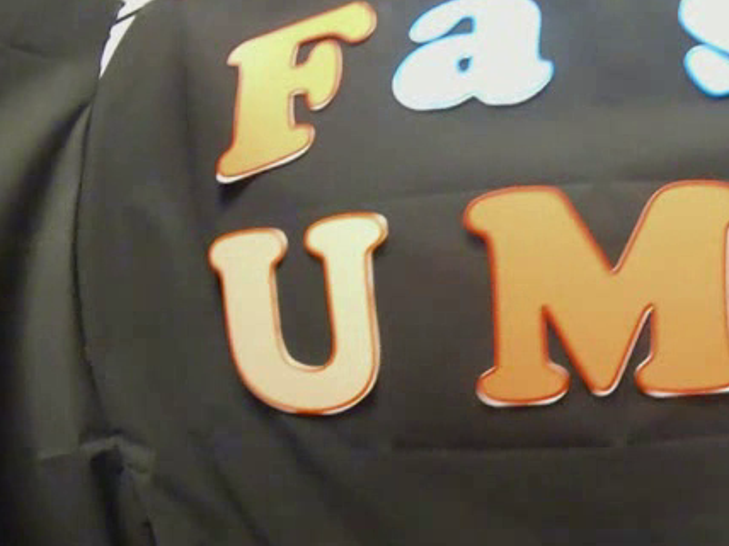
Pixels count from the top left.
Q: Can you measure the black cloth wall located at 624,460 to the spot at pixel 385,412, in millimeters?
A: Around 354 mm.
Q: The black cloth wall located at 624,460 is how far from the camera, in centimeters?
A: Around 65.7 cm.
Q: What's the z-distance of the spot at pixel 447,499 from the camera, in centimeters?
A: Around 75.8 cm.
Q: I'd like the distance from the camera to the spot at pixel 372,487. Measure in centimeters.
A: Around 81.0 cm.
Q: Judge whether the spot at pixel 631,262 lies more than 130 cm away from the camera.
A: No.
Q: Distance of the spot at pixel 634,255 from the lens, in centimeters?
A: Around 66.3 cm.
